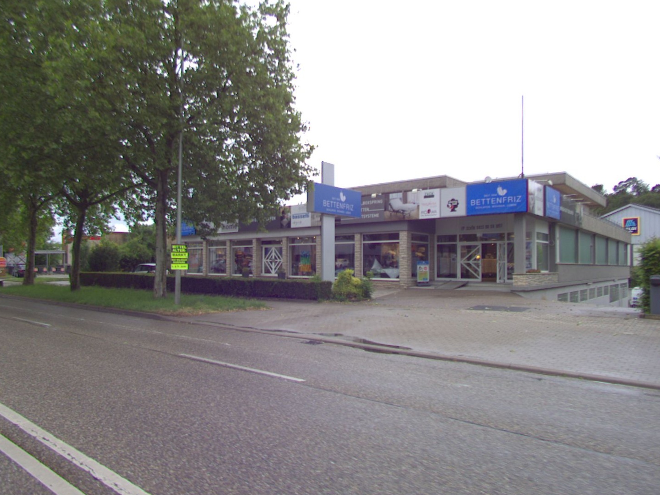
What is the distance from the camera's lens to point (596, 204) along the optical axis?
160 feet

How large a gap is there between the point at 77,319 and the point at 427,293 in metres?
16.2

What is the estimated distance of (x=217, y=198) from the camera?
17688 millimetres

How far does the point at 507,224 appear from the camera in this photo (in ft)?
83.6

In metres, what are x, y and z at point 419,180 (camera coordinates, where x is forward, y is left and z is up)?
(38.61, -7.34, 5.36)

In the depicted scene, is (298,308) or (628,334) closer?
(628,334)

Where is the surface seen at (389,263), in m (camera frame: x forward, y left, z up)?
(33.38, -4.23, -1.12)

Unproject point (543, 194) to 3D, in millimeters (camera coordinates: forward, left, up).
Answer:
(23432, -10500, 2519)

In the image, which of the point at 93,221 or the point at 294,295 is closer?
the point at 294,295

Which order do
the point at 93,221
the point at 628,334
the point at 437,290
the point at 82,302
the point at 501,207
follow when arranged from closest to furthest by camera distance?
1. the point at 628,334
2. the point at 82,302
3. the point at 501,207
4. the point at 437,290
5. the point at 93,221

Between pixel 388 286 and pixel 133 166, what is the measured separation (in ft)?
48.3

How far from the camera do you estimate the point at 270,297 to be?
1979cm

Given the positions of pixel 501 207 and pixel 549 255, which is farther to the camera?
pixel 549 255

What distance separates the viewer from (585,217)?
31568 millimetres

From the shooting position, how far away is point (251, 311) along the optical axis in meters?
15.9

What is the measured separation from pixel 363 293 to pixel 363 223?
8.25 metres

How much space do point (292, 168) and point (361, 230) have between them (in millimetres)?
10059

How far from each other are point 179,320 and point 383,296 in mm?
10804

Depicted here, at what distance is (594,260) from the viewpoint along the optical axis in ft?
118

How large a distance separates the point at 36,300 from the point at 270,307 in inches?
494

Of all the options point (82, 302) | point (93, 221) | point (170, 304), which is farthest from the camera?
point (93, 221)

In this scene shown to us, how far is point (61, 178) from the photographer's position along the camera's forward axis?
53.3ft

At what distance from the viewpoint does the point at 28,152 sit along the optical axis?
1374 cm
